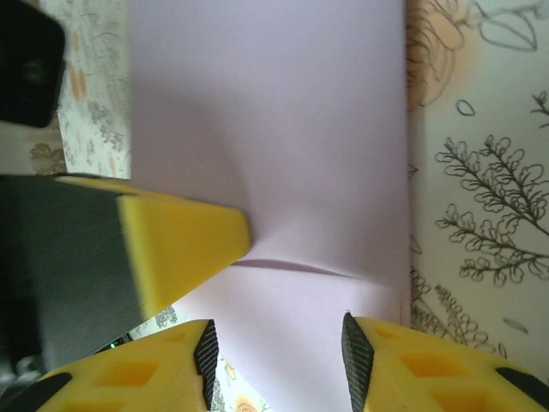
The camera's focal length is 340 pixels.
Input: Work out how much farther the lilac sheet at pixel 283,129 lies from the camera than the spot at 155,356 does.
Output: 1.9 inches
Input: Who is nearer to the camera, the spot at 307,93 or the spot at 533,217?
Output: the spot at 533,217
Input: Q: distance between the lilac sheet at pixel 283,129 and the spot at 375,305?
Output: 2.6 inches
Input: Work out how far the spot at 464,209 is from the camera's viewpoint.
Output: 3.1 inches
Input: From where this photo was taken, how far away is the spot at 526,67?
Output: 2.6 inches
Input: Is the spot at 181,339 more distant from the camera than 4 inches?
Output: no
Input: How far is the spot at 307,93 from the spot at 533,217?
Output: 2.8 inches
